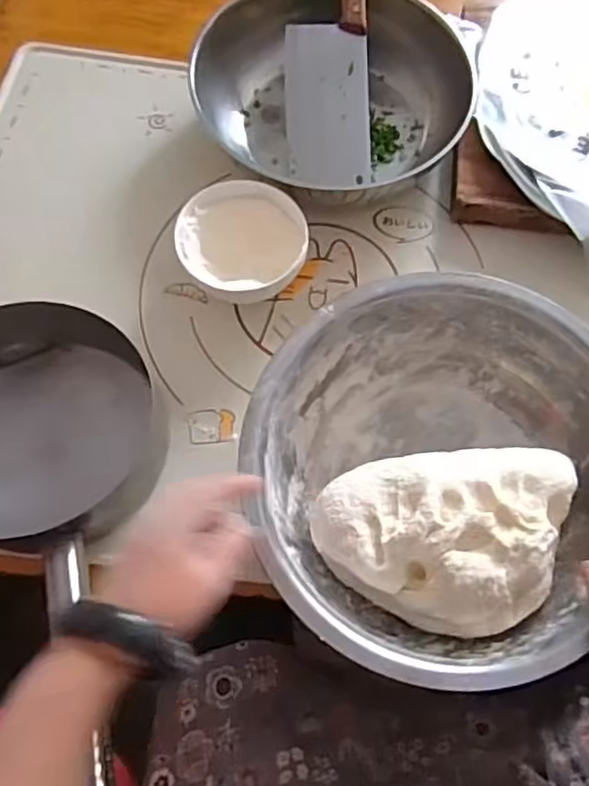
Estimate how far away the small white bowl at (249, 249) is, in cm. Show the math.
Endpoints: (173, 239), (308, 239)
Actual size ≈ 14.0 cm
Size in the image = 308 - 173 = 135 px
Focal length ≈ 640 px
Distance = focal length * actual size / size in the image = 640 * 14.0 / 135 = 66.4 cm
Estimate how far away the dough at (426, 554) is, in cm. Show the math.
Endpoints: (307, 516), (568, 516)
Actual size ≈ 22.2 cm
Size in the image = 568 - 307 = 261 px
Distance = focal length * actual size / size in the image = 640 * 22.2 / 261 = 54.4 cm
